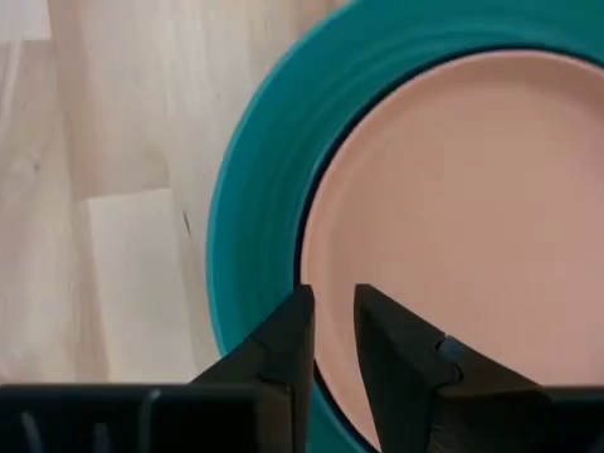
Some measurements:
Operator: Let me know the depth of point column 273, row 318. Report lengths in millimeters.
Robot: 82 mm
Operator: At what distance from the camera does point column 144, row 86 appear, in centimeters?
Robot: 19.3 cm
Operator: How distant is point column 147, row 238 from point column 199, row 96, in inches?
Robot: 2.8 in
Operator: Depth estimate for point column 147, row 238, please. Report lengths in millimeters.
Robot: 191 mm
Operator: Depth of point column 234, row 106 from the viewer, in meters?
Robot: 0.196 m
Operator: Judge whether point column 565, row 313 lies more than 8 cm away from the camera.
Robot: yes
